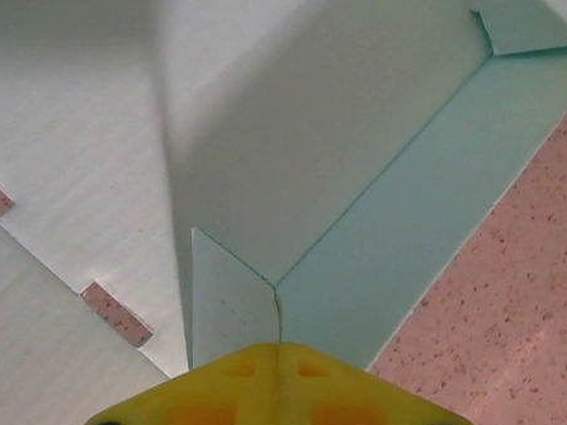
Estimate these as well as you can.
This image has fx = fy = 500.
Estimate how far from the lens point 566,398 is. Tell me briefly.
I'd estimate 0.256 m.

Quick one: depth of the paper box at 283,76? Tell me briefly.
Somewhere near 0.135 m.

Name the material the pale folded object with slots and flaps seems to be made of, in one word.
Cardboard

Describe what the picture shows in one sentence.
A close-up view shows a whitish box with open flaps and cut-out slots lying on a pink speckled surface, with yellow gripper fingers at the bottom edge.

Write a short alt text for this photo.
A yellow gripper over a pale, partly unfolded box on a speckled pink surface.

